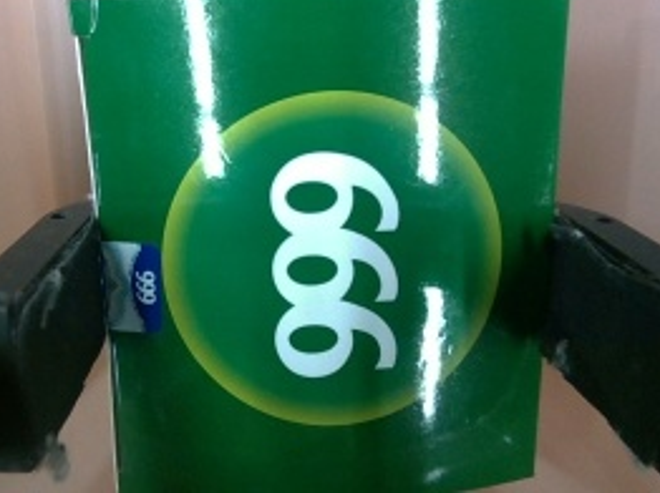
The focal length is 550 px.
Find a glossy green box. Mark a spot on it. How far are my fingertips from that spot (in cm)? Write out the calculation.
Where the fingertips would meet: at (314, 222), depth ~ 11.2 cm
Glossy green box: at (306, 127), depth ~ 8.1 cm
Ahead = object depth - fingertip depth = 8.1 - 11.2 = -3.1 cm
Right of the fingertips ~ -0.4 cm
Down from the fingertips ~ -1.6 cm
Distance = sqrt(ahead**2 + right**2 + down**2) = sqrt((-3.1)**2 + (-0.4)**2 + (-1.6)**2) = 3.5 cm
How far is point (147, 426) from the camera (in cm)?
9.0
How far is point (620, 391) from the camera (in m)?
0.075
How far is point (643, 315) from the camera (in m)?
0.070
